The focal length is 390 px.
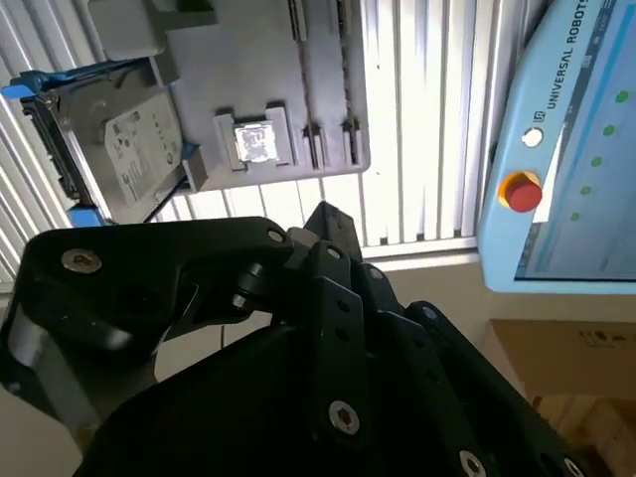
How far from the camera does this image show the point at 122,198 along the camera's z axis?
0.862ft

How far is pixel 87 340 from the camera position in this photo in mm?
65

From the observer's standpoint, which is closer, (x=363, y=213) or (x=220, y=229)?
(x=220, y=229)

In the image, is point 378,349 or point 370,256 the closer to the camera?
point 378,349

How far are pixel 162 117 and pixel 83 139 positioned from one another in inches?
4.07

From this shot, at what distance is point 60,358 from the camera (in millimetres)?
65

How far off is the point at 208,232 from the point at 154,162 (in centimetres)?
23.8

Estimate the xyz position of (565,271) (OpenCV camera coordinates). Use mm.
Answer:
(262, 36, 411)

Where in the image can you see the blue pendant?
(566, 130)

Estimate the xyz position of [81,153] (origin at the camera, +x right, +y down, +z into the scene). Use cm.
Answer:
(-13.8, -4.9, 22.8)

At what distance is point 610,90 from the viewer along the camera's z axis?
12.51 inches

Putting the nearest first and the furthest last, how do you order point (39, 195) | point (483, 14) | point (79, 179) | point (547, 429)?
point (547, 429)
point (79, 179)
point (483, 14)
point (39, 195)

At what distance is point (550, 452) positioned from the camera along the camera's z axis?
3.07 inches

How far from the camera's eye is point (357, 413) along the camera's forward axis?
6.5 centimetres

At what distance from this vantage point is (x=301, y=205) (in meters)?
0.410

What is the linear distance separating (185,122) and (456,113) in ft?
0.815

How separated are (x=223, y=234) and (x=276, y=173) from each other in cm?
28.8

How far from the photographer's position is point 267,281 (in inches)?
4.27
